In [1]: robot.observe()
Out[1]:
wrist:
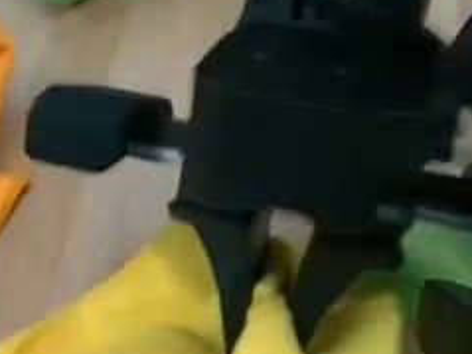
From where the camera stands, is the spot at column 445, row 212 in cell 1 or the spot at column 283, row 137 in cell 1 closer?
The spot at column 283, row 137 in cell 1
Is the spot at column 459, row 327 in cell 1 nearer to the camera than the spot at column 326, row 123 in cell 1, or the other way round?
The spot at column 459, row 327 in cell 1
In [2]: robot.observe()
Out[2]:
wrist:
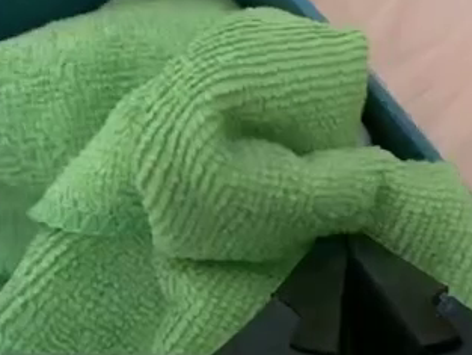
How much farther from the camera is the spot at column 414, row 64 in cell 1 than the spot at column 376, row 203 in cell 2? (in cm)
9.8cm
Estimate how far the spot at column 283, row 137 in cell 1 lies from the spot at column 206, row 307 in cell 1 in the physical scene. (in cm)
10.7cm
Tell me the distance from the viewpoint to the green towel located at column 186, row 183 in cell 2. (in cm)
8.8cm
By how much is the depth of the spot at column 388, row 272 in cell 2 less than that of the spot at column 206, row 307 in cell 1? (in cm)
17.1cm
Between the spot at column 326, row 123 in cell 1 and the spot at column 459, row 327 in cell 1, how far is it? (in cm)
7.3cm
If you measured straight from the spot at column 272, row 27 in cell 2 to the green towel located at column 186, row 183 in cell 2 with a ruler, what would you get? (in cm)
3.6cm
